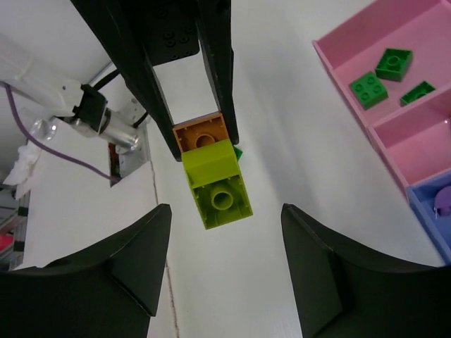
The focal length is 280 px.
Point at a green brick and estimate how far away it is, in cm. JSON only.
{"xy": [212, 168], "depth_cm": 16.6}
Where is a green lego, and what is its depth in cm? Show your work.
Location: (368, 89)
Opposite edges: (361, 77), (377, 103)
Size in pixels = sqrt((377 - 361)^2 + (103 - 77)^2) = 31 px
Physical size: about 4.1 cm
Depth = focal length * physical size / size in pixels = 280 * 4.1 / 31 = 37.0 cm
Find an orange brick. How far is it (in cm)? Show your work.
Location: (204, 130)
Opposite edges: (176, 139), (224, 124)
Size in pixels = sqrt((224 - 176)^2 + (139 - 124)^2) = 50 px
Physical size: about 3.2 cm
Depth = focal length * physical size / size in pixels = 280 * 3.2 / 50 = 17.9 cm
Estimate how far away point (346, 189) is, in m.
0.35
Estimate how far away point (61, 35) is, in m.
0.76
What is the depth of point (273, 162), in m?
0.42
